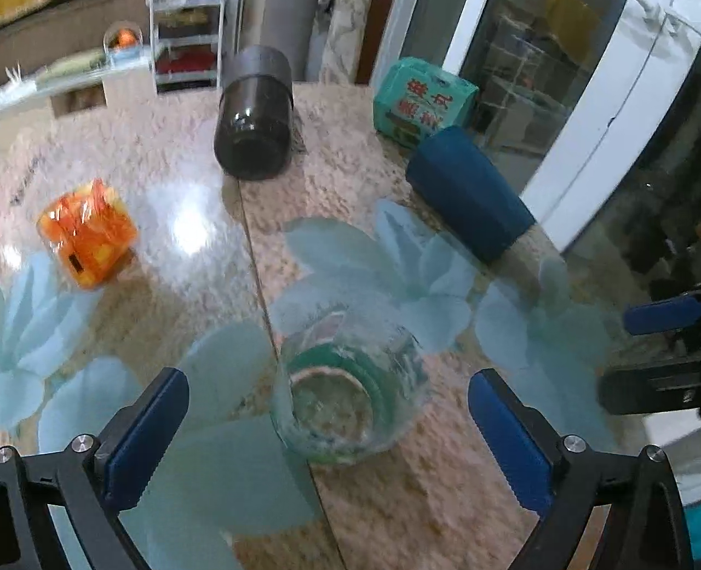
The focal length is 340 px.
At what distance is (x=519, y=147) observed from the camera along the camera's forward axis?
2.10 m

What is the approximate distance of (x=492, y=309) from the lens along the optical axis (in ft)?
0.87

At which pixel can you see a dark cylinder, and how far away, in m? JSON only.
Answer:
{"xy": [253, 117], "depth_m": 0.240}

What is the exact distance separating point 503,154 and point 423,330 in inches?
91.93

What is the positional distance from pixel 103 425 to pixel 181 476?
58 mm

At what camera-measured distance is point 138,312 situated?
0.637 ft

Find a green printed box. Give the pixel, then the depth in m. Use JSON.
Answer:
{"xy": [421, 100], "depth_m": 0.309}

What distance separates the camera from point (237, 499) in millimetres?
150

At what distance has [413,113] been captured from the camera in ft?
1.04

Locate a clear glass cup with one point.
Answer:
(349, 393)

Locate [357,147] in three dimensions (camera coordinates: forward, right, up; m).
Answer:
(0.354, 0.009, 0.153)

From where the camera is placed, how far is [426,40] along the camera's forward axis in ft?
4.06

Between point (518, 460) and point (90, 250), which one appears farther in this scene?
point (90, 250)

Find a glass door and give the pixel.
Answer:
[586,47]

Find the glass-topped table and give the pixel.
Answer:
[395, 503]

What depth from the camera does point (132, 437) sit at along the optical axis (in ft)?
0.22

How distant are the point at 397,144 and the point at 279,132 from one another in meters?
0.18

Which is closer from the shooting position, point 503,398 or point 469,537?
point 503,398

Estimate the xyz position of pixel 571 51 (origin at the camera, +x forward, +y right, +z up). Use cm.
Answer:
(148.2, 152.3, 154.1)

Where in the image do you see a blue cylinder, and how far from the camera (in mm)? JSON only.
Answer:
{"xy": [470, 192], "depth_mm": 267}

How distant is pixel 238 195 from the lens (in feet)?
0.89

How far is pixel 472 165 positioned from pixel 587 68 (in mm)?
2574

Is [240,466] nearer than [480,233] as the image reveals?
Yes
